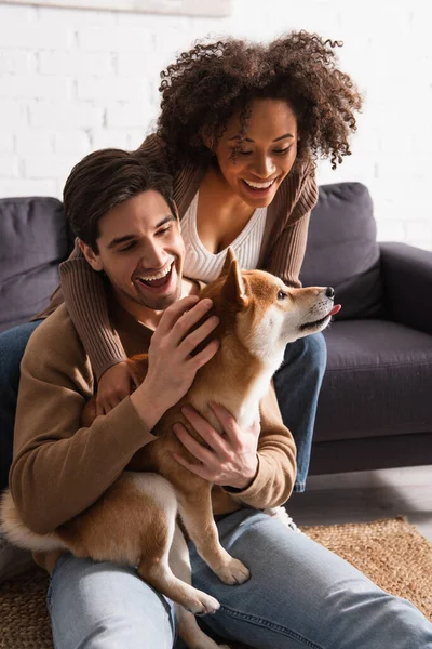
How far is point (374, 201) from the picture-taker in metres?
3.74

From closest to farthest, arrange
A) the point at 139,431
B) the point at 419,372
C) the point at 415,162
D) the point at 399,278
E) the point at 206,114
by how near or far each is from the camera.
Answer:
the point at 139,431, the point at 206,114, the point at 419,372, the point at 399,278, the point at 415,162

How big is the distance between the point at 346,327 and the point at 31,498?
5.94ft

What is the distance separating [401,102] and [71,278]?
2565 mm

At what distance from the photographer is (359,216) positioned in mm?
3193

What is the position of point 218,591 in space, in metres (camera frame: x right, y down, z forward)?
(0.00, 0.47, 1.42)

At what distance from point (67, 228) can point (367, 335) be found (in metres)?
1.14

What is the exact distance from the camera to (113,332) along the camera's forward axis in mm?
1487

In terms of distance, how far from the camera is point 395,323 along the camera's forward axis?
3.00 metres

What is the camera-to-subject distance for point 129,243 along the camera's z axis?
142cm

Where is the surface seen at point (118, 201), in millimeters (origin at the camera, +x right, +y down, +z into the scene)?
(-174, -218, 1412)

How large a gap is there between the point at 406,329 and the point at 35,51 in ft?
5.89

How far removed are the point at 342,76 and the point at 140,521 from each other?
3.63 ft

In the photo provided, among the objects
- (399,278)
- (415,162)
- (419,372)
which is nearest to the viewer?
(419,372)

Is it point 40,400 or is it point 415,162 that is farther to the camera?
point 415,162

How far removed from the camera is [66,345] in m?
1.48

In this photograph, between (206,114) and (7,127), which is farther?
(7,127)

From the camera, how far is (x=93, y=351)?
4.66 feet

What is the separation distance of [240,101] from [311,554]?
90 cm

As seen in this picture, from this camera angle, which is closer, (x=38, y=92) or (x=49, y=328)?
(x=49, y=328)

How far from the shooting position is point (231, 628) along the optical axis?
145 cm

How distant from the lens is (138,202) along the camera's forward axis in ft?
4.66

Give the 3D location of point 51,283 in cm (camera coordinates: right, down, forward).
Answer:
(-58, -14, 279)
